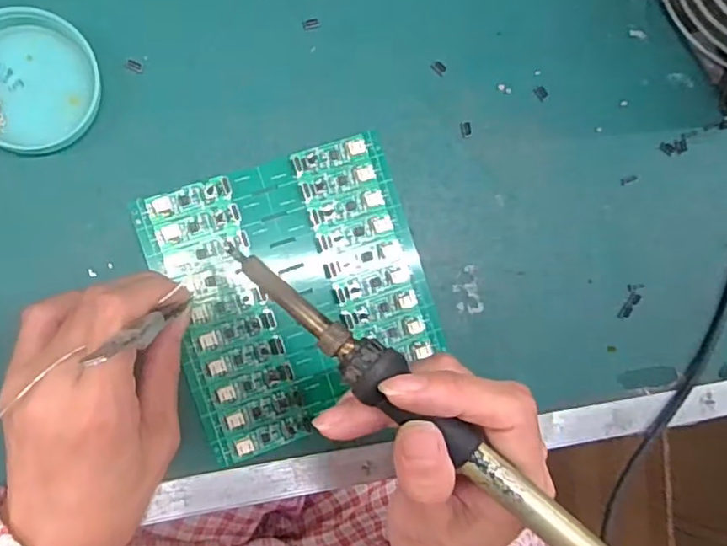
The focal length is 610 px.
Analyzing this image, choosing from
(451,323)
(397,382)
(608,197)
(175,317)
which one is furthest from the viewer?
(608,197)

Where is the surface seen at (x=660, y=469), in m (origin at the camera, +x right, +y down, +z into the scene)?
(0.330, 0.223, 0.729)

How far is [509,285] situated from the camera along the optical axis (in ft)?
1.155

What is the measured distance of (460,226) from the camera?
347 millimetres

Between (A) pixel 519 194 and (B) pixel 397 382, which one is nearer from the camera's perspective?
(B) pixel 397 382

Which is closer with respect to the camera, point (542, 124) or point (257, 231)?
point (257, 231)

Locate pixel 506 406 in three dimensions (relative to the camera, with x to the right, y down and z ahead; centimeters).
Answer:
(4.8, 4.6, 21.6)

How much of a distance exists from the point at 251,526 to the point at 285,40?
0.315 meters

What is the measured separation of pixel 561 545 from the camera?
0.215 m

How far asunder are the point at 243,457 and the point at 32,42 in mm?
227

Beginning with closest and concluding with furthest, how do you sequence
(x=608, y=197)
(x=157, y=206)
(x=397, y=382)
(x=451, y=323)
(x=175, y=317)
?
(x=397, y=382) < (x=175, y=317) < (x=157, y=206) < (x=451, y=323) < (x=608, y=197)

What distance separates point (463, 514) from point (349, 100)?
0.694 ft

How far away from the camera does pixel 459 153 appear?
13.68 inches

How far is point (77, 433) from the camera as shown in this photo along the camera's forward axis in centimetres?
21.4

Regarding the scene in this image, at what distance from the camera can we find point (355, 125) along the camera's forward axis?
0.332 meters

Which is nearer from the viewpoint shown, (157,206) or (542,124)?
(157,206)

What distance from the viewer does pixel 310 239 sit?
0.319 meters

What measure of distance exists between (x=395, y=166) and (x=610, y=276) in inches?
5.58

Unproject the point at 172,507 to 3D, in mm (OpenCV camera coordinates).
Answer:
(-93, 115, 286)

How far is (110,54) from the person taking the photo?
29.3 cm

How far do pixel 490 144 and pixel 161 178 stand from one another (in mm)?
180

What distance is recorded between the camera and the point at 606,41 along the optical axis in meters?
0.380

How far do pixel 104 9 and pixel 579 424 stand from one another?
0.336 metres
